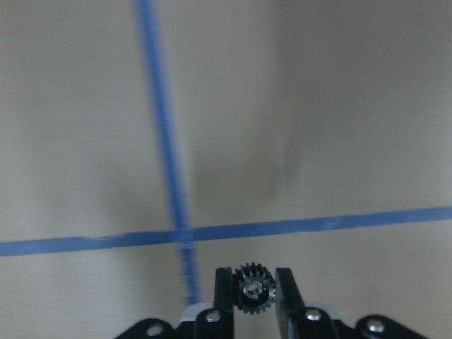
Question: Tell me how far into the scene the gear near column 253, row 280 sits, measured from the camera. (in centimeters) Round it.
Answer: 15 centimeters

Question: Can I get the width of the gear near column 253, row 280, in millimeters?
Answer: 17 millimeters

